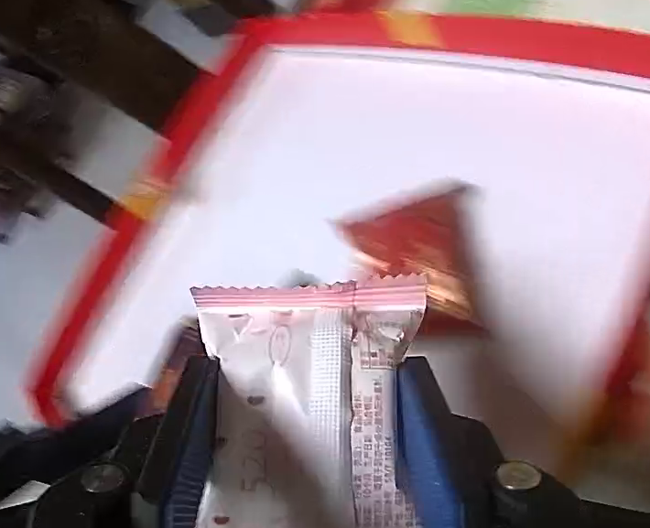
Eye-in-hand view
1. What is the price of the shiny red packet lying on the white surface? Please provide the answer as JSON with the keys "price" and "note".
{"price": null, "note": "The price cannot be determined from the photo."}
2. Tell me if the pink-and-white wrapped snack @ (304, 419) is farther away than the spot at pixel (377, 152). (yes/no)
no
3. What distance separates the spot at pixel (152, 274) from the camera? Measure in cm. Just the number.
30.9
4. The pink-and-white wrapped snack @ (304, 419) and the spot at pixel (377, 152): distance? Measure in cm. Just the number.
15.6
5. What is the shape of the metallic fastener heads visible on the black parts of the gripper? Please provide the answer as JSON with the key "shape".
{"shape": "round"}
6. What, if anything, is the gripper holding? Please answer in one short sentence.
The gripper is holding a pink-and-white wrapped packet.
